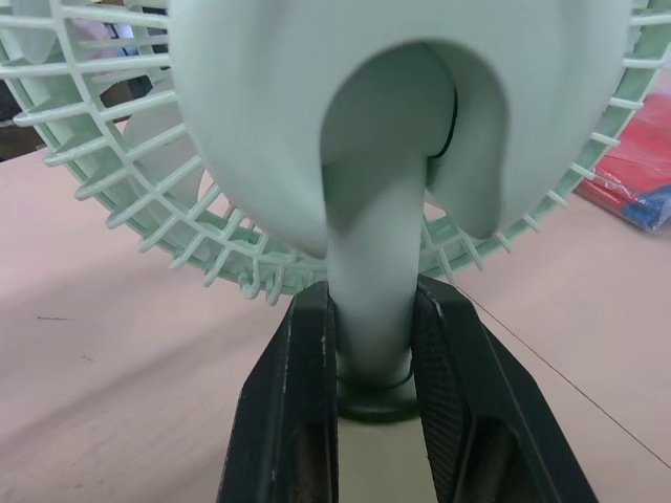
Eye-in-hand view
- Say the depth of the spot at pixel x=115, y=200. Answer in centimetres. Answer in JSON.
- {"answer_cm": 8.3}
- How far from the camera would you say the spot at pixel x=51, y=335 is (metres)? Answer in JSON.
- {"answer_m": 0.272}
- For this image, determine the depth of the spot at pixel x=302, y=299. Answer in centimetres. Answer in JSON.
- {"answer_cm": 7.7}
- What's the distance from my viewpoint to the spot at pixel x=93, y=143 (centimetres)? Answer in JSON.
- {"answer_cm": 7.6}
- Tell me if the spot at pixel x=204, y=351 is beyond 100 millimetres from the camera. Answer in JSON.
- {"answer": true}
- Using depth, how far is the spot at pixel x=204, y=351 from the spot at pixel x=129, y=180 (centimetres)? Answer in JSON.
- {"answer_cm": 18.2}
